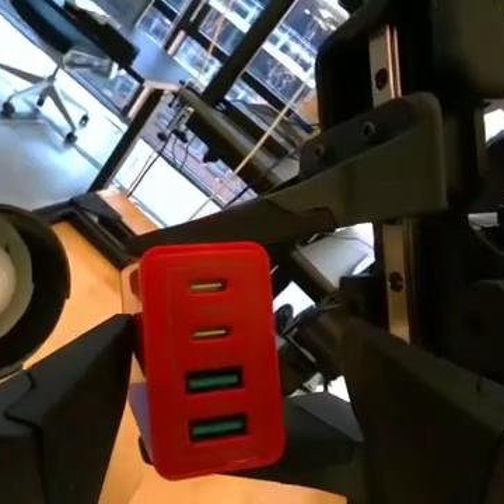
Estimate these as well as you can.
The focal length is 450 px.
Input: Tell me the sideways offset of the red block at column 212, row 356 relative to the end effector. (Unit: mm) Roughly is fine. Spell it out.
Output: left by six millimetres
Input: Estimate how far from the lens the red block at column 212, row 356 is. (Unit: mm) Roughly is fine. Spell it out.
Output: ninety millimetres
